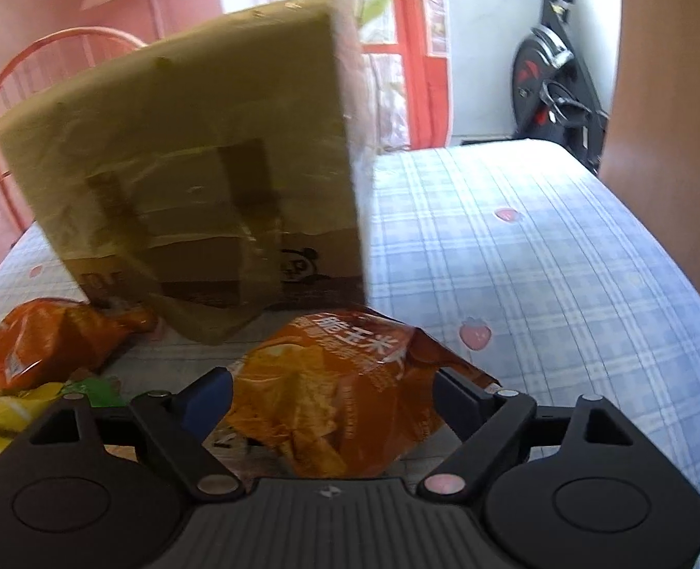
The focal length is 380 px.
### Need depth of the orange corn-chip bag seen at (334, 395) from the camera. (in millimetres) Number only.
165

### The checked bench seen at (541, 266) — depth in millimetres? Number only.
309

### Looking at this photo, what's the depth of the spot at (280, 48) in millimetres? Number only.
165

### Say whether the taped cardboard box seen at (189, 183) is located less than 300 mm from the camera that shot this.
yes

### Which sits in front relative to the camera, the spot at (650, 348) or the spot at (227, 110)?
spot at (227, 110)

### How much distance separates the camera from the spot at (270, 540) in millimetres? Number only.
45

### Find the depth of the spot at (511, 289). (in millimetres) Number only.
296

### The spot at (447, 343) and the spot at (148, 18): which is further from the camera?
spot at (148, 18)

